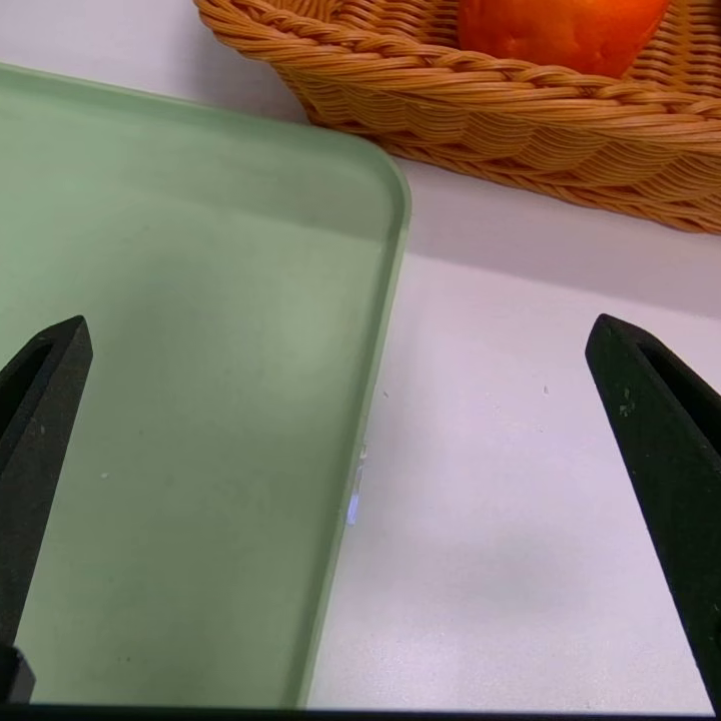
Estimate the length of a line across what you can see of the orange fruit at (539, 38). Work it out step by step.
True size: about 6.7 cm
Endpoints: (460, 38), (650, 38)
Apparent size = 650 - 460 = 190 px
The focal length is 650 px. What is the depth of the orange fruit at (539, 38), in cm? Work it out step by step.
Depth = focal length * true size / apparent size = 650 * 6.7 / 190 = 22.9 cm
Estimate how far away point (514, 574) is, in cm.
23.0
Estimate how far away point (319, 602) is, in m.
0.22
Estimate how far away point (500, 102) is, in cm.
19.6
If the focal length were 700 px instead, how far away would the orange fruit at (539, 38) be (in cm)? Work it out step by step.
Depth = focal length * true size / apparent size = 700 * 6.7 / 190 = 24.7 cm
